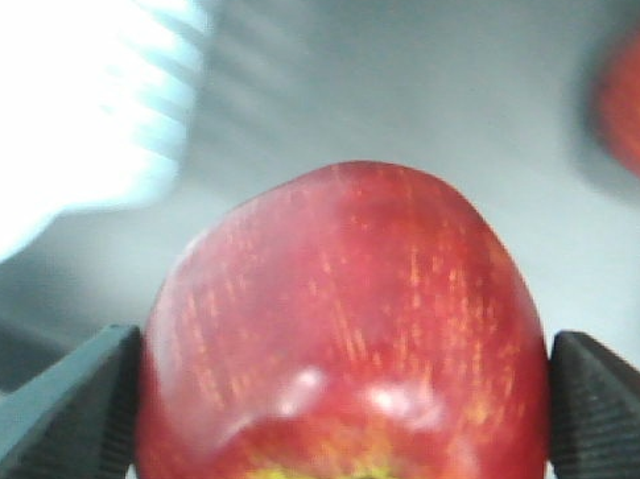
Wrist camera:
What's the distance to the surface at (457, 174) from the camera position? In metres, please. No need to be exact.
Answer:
0.30m
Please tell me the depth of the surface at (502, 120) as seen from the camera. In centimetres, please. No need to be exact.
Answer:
30cm
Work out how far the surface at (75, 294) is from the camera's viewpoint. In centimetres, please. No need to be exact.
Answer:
29cm
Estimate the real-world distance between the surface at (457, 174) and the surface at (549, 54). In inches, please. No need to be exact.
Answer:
3in
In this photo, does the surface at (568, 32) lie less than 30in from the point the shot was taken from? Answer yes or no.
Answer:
yes
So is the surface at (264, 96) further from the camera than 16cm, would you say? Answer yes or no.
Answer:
yes
